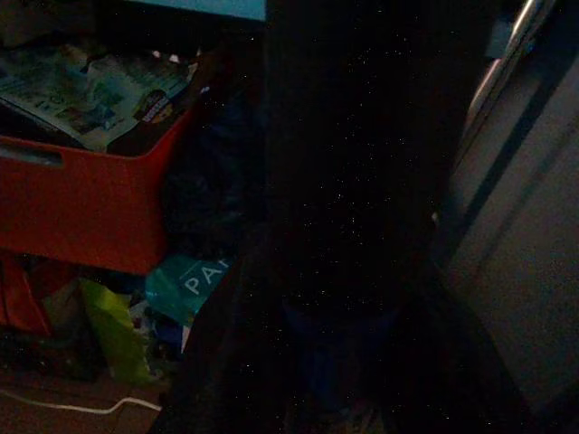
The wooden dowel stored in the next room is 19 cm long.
<question>How much farther from the viewer is point x=22, y=228 than point x=261, y=321 (cm)? Return JSON.</question>
<answer>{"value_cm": 40.4}</answer>
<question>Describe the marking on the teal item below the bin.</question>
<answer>It has pale capital letters on it, with "PA" readable at the start.</answer>
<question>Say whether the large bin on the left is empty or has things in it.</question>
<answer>It has things in it.</answer>
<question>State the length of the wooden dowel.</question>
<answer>19 cm</answer>
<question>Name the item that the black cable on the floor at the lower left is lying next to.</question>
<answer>The cable there is white, not black; it lies near a yellow-green bag-like item.</answer>
